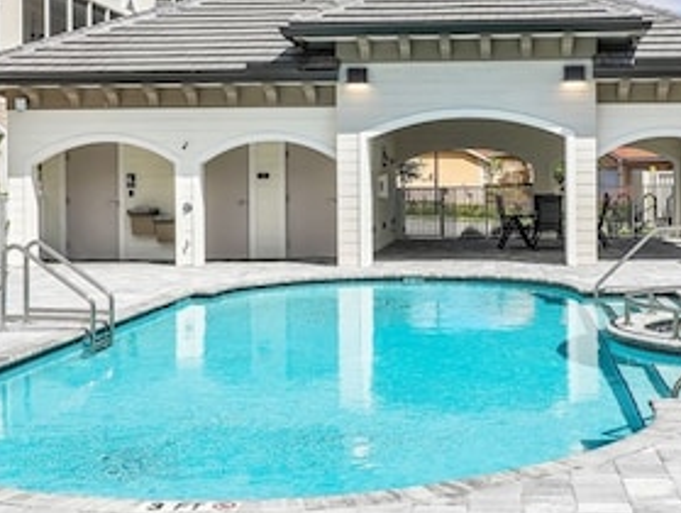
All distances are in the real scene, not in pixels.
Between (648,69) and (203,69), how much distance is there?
8.31 m

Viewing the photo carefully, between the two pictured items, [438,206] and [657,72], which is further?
[438,206]

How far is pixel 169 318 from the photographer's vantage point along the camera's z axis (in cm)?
1505

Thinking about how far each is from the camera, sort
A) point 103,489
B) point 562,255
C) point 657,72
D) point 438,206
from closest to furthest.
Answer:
point 103,489, point 657,72, point 562,255, point 438,206

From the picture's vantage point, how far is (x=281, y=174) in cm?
2232

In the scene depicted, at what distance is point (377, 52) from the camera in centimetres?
1893

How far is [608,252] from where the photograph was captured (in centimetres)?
2168

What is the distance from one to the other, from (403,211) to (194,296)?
11406 millimetres

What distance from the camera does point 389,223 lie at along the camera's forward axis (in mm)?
24878

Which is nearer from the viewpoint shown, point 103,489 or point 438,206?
point 103,489

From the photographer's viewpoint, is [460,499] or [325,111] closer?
[460,499]

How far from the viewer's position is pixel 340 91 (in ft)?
62.9

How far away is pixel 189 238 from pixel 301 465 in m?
12.9

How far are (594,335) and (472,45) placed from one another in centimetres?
762

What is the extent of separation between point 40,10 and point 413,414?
22.6 meters

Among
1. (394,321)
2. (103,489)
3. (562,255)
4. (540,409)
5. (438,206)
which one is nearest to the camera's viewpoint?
(103,489)

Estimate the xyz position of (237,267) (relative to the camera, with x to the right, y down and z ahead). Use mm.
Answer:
(-1939, 179, 20350)

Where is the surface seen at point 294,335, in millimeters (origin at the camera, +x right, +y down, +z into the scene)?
(-583, 1017, 13877)

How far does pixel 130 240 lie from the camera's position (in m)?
22.7

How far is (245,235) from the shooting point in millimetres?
22705

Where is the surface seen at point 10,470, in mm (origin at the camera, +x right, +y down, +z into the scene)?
(-2409, 1552, 8135)

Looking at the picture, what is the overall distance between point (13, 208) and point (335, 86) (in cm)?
667

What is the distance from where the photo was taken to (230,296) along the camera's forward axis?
17140mm
